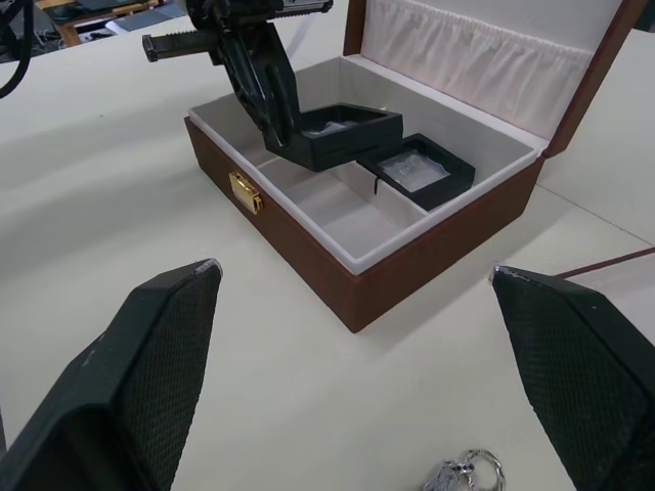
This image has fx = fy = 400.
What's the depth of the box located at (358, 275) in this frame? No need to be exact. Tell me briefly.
The box located at (358, 275) lies at roughly 210mm from the camera.
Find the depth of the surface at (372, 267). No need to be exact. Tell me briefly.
The distance between the lens and the surface at (372, 267) is 213mm.
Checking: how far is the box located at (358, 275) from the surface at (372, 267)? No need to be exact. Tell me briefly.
The surface at (372, 267) lies at a distance from the box located at (358, 275) of about 9mm.
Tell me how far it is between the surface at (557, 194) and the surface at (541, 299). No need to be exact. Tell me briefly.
A straight line from the surface at (557, 194) to the surface at (541, 299) would be 292mm long.
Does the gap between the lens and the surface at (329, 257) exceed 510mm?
Nope
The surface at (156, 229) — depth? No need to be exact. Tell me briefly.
The camera is separated from the surface at (156, 229) by 317mm.
